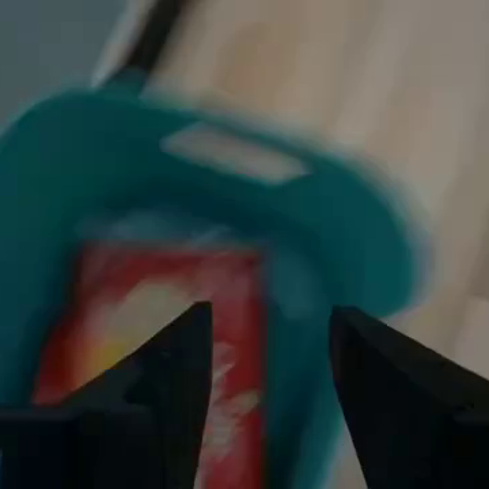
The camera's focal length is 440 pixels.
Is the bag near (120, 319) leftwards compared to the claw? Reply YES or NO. YES
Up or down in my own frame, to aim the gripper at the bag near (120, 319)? down
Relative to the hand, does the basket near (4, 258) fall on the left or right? left
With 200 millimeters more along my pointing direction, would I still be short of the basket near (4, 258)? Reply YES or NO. NO
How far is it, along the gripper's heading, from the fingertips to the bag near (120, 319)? about 10.5 centimeters
